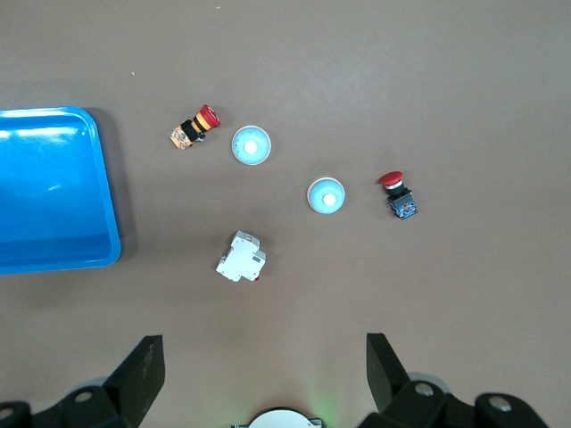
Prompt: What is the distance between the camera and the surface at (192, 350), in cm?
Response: 67.3 cm

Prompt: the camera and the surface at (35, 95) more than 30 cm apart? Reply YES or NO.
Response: YES

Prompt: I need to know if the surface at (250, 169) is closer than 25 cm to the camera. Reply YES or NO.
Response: NO

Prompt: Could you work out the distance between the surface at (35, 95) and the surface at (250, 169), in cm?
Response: 35.9 cm

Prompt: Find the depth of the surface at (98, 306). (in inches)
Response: 25.2 in

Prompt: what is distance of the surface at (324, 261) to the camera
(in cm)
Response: 63.6 cm

